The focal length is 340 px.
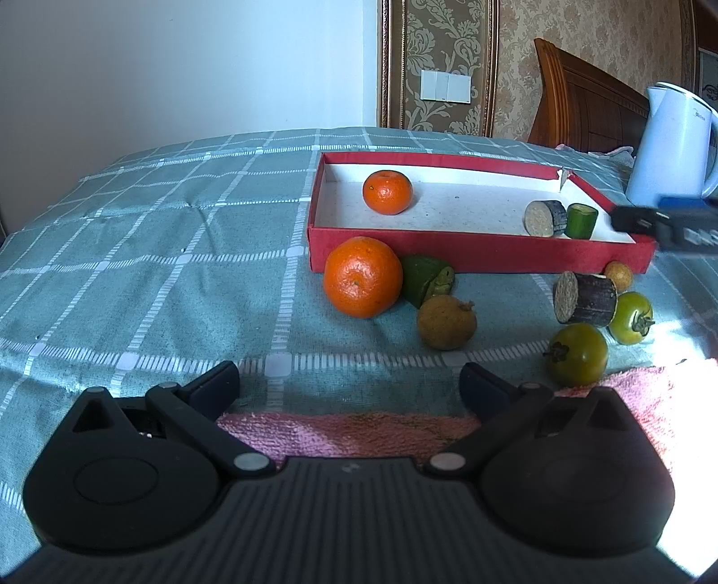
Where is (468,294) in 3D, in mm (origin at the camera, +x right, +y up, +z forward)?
(77, -7, 207)

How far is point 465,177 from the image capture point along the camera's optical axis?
1.178 feet

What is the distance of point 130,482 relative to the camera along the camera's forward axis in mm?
45

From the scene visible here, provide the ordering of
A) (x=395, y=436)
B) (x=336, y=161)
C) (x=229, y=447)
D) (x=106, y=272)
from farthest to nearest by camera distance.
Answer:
(x=336, y=161)
(x=106, y=272)
(x=395, y=436)
(x=229, y=447)

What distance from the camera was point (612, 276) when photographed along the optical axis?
0.20m

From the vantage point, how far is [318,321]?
185mm

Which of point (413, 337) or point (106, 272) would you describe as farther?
point (106, 272)

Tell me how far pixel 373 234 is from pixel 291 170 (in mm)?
254

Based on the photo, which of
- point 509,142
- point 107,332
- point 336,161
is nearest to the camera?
point 107,332

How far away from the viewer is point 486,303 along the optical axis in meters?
0.20

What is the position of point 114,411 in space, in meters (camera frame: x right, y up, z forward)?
(-0.064, -0.035, 0.070)

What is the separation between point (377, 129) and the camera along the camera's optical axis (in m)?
0.61

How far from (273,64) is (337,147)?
469mm

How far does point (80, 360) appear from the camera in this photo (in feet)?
0.49

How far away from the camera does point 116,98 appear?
2.055ft

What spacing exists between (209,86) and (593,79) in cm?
142.1

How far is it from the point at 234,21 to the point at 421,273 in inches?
34.04

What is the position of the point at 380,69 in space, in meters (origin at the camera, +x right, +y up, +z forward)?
(0.080, 0.549, 0.729)

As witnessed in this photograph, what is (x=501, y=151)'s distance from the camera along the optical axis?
21.51 inches

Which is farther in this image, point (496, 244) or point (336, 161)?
point (336, 161)

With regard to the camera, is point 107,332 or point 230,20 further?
point 230,20

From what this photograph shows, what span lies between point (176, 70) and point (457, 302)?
89.8 cm

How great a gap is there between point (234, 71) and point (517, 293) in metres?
0.85
